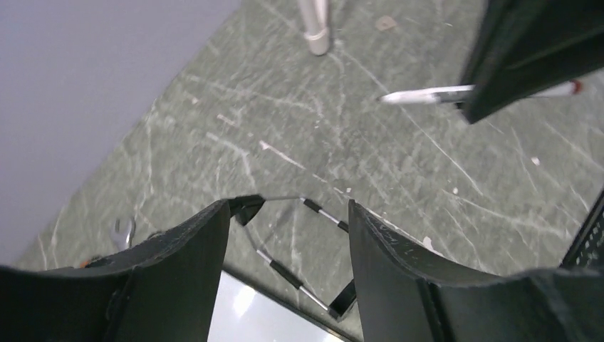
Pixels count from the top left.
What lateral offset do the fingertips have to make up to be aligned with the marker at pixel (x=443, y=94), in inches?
Right: 3.6 inches.

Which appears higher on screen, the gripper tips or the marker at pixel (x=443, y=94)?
The marker at pixel (x=443, y=94).

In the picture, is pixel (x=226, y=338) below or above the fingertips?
Below.

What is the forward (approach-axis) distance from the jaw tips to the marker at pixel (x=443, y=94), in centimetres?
7.5 centimetres.

